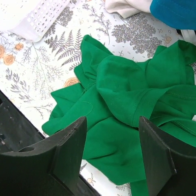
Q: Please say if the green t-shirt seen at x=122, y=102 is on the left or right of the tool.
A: right
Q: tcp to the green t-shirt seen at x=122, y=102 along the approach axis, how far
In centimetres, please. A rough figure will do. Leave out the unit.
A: 5
